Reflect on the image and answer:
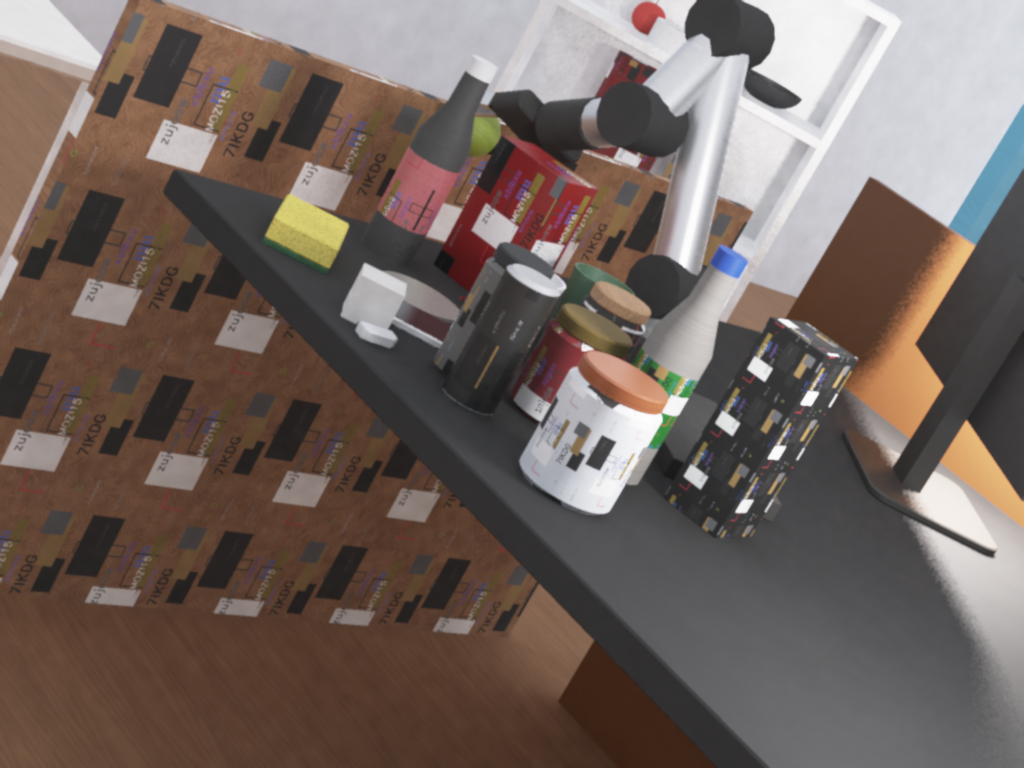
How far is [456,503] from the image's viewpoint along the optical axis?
9.213 feet

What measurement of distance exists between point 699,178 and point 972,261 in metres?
0.501

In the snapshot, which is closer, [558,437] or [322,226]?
[558,437]

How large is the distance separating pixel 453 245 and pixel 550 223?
123mm

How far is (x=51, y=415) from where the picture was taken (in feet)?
7.565

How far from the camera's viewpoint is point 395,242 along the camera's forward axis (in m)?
2.083

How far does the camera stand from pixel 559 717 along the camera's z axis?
2.885m

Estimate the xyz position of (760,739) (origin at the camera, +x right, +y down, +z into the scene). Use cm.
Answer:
(18.1, 25.8, 143.4)

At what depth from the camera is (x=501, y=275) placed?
5.874ft

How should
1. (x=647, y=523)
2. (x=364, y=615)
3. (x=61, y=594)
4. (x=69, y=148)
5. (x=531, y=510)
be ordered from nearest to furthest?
1. (x=531, y=510)
2. (x=647, y=523)
3. (x=69, y=148)
4. (x=61, y=594)
5. (x=364, y=615)

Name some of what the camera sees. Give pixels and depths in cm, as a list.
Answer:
- box (516, 210): 210.9 cm
- coaster (427, 298): 202.2 cm

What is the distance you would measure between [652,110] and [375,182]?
1.407 ft

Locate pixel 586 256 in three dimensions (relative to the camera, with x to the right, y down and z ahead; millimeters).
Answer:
(101, -174, 2686)

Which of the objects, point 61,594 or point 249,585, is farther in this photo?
point 249,585

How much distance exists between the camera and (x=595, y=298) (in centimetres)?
201.2

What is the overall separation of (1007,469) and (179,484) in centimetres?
102.0

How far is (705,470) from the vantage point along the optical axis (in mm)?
1807

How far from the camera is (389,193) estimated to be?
2082 millimetres
